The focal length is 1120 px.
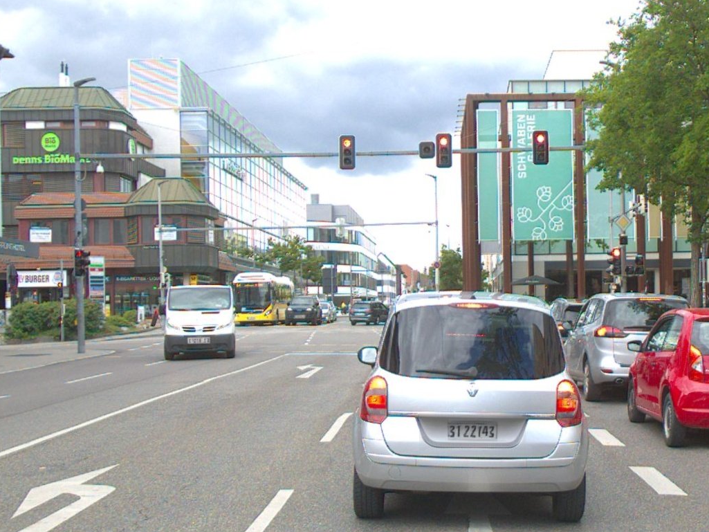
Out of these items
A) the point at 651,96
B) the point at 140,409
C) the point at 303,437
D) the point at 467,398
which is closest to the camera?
the point at 467,398

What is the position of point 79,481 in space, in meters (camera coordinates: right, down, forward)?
(-2.24, 1.69, 9.41)

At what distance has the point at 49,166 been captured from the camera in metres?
81.1

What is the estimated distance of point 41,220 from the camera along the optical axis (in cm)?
7596

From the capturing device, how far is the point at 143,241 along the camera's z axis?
7459 centimetres

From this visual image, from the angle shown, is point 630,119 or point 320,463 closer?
point 320,463

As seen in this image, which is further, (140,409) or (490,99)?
(490,99)

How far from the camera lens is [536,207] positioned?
65.1 m

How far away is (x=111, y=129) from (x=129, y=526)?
76.4 m

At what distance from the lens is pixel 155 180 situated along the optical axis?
249ft

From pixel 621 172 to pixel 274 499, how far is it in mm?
19275

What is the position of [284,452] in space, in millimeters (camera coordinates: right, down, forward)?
(-691, 1767, 11184)

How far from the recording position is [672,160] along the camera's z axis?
2367cm

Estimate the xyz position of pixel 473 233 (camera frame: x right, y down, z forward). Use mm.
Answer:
(6978, -1834, 65187)

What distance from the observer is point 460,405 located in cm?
743

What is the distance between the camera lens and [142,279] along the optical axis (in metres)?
75.6

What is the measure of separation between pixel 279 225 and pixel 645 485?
2302 inches

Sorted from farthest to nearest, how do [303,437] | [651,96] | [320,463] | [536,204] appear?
[536,204] > [651,96] > [303,437] > [320,463]

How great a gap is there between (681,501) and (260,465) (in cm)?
383

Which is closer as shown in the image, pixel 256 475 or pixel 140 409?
pixel 256 475

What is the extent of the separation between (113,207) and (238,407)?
6174cm

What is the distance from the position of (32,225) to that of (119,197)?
5822 millimetres

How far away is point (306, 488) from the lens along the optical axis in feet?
29.6
